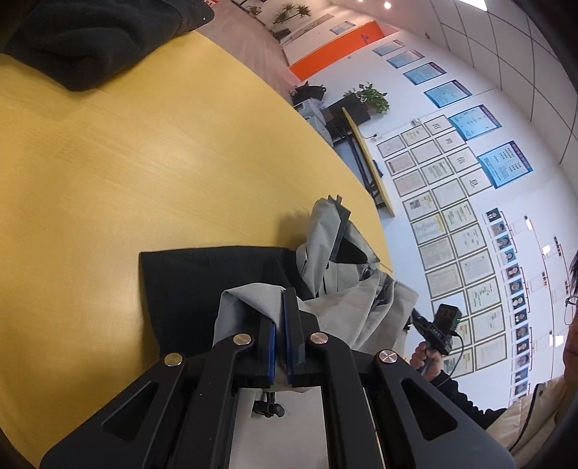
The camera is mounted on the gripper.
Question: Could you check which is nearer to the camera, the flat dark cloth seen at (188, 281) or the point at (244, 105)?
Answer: the flat dark cloth seen at (188, 281)

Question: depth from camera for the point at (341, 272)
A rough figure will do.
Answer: about 35 cm

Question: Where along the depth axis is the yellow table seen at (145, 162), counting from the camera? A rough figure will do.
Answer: about 16 cm

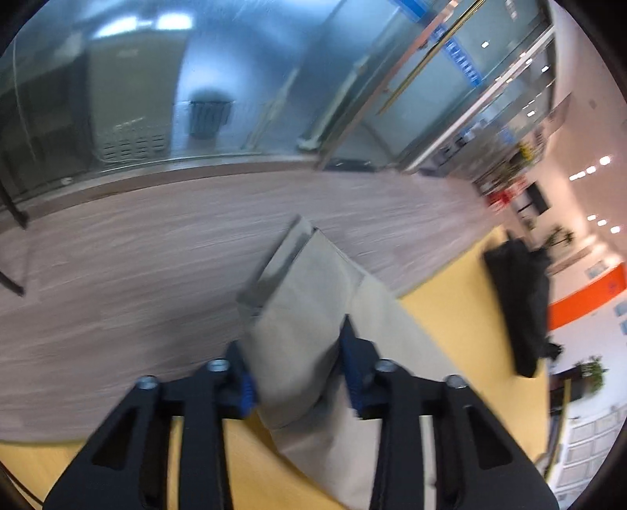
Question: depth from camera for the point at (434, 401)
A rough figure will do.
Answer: about 6 cm

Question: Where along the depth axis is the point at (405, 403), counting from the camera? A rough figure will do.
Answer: about 6 cm

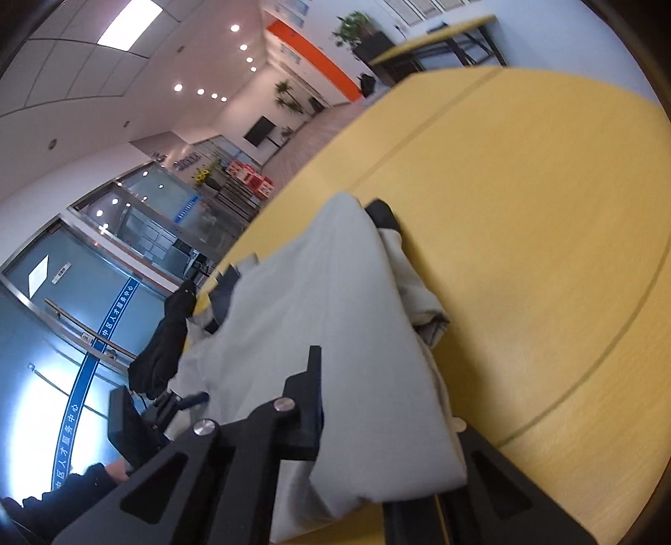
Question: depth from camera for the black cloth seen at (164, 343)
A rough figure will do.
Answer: about 66 cm

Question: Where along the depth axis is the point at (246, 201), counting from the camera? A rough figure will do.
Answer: about 434 cm

